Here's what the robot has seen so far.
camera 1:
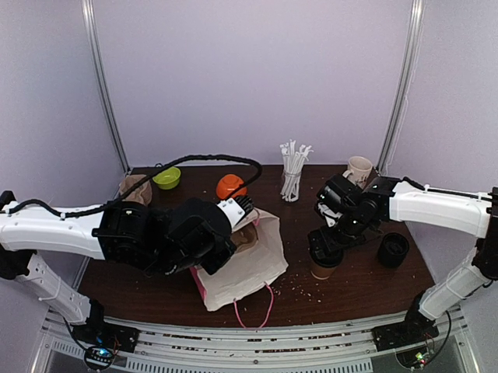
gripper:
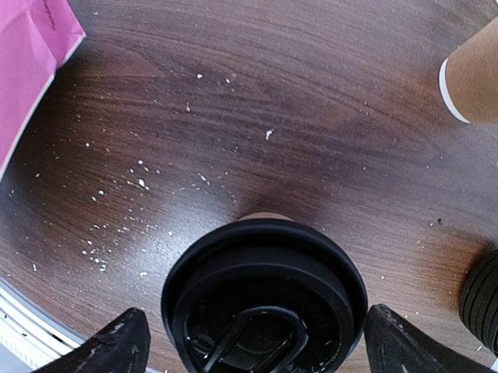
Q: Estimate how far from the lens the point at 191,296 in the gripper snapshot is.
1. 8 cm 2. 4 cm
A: 1
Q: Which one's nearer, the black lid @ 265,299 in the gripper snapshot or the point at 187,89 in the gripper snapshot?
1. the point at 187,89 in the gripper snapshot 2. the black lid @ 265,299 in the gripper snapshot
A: 2
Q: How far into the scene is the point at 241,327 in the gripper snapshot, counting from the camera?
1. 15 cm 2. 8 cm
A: 2
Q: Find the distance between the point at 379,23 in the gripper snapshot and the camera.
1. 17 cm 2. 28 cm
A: 1
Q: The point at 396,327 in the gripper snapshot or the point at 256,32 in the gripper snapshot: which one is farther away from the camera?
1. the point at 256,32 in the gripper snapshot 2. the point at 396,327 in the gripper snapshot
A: 1
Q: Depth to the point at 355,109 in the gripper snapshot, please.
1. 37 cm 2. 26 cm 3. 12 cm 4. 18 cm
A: 4
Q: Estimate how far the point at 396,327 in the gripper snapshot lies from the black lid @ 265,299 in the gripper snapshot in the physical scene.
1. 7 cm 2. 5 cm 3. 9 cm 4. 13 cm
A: 2
